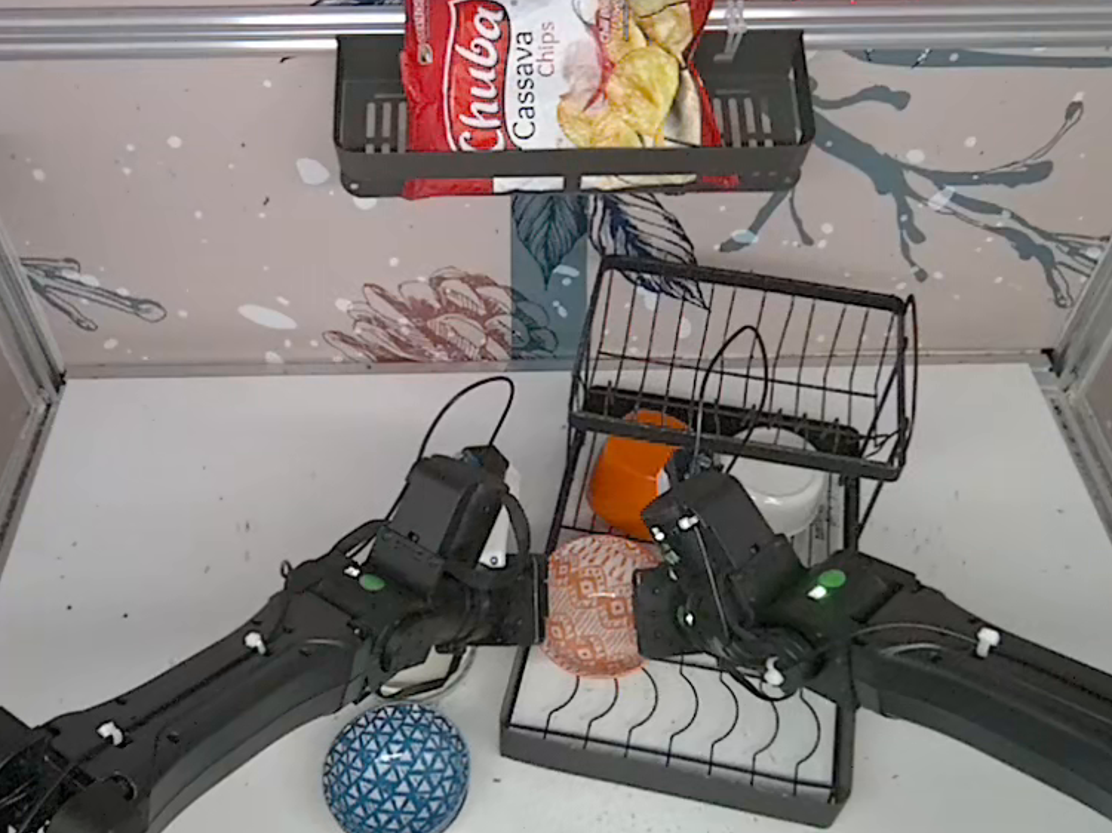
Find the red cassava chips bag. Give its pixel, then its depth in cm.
(491, 64), 87.9 cm
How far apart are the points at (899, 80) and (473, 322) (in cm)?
50.5
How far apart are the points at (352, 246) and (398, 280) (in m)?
0.07
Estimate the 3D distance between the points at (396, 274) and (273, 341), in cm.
17.4
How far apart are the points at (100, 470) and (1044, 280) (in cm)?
106.0
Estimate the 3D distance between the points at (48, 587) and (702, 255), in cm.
76.2
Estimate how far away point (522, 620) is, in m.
0.77
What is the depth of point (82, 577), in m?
1.06
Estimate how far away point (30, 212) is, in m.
1.11
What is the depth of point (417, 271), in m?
1.19
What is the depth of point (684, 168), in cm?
90.3
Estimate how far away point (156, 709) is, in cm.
50.8
